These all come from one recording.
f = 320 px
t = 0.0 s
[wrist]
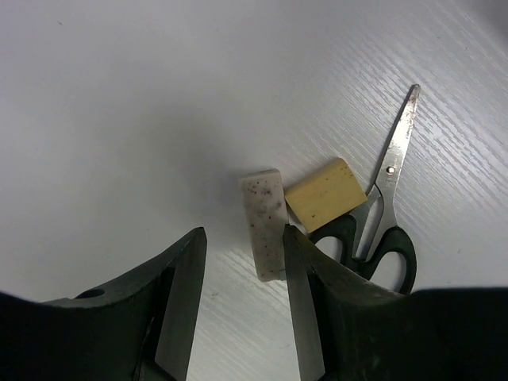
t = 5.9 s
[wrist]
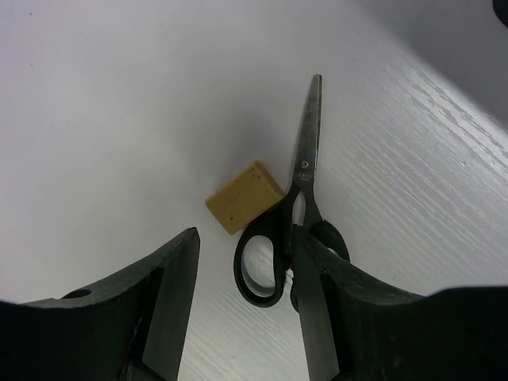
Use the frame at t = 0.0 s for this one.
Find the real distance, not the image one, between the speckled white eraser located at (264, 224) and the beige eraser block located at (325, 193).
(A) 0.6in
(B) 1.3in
(B)
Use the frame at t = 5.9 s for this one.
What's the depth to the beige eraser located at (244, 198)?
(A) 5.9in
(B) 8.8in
(A)
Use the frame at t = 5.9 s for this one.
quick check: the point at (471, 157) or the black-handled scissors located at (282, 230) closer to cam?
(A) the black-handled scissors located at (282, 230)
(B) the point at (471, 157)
(B)
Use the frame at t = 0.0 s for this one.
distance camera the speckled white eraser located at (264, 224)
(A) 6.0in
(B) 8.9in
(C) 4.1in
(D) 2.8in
(A)
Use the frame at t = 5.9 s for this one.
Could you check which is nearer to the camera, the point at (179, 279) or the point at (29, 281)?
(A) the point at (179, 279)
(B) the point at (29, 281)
(A)
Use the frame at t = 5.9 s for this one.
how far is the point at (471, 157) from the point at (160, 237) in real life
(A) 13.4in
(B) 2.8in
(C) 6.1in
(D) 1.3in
(C)
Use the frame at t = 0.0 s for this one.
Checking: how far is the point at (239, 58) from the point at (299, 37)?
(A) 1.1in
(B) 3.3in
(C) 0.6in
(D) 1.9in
(A)
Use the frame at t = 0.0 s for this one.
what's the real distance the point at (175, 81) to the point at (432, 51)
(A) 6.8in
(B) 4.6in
(B)
